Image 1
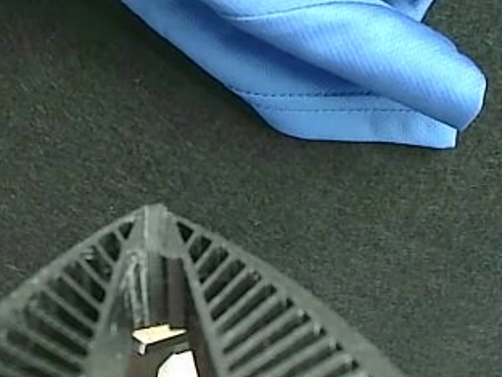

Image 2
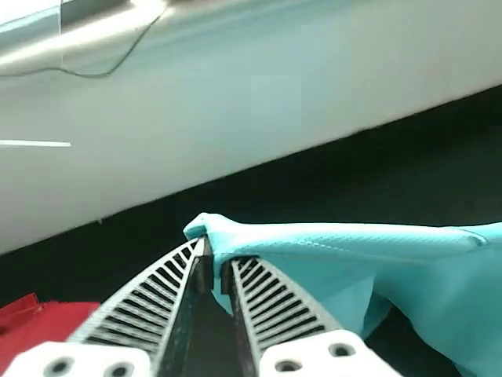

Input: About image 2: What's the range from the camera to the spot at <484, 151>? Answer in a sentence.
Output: Seen from the camera, the spot at <484, 151> lies at a depth of 18.8 inches.
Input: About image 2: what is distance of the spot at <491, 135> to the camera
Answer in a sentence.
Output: From the lens, the spot at <491, 135> is about 19.2 inches away.
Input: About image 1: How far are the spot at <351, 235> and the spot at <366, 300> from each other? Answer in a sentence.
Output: The vector from the spot at <351, 235> to the spot at <366, 300> has a length of 1.2 inches.
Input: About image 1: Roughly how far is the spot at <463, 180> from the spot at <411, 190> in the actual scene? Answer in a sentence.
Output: As the crow flies, the spot at <463, 180> to the spot at <411, 190> is 0.8 inches.
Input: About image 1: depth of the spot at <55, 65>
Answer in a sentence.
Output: The spot at <55, 65> appears at a camera distance of 10.3 inches.
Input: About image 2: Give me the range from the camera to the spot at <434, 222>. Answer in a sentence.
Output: The distance from the camera to the spot at <434, 222> is 17.4 inches.
